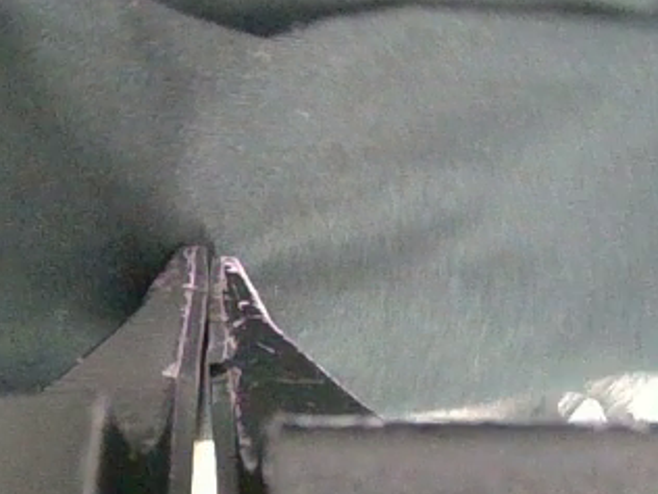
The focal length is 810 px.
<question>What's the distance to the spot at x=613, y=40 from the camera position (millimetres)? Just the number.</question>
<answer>196</answer>
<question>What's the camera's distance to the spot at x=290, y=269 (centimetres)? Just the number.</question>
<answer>16.1</answer>
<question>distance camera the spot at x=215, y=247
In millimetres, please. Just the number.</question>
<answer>151</answer>
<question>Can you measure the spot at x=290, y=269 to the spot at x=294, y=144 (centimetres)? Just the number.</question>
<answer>2.5</answer>
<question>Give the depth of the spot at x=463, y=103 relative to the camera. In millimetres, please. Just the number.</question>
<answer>174</answer>
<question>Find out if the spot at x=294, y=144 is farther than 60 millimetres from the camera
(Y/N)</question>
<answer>Y</answer>
